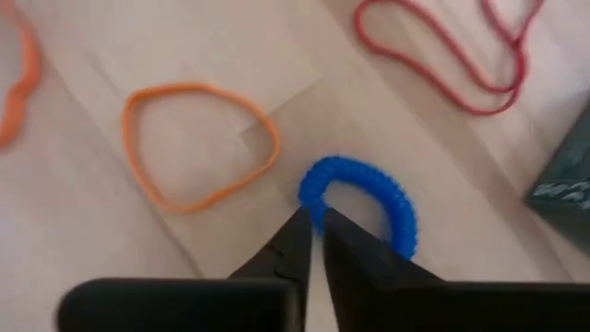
**Question:** For a student exercise: find the displacement, in the gripper frame, from the fingertips to the crayon box at x=567, y=181. No need to be exact. Reply in plain English.
**Answer:** You'd move 11cm right, 1cm up and 2cm forward.

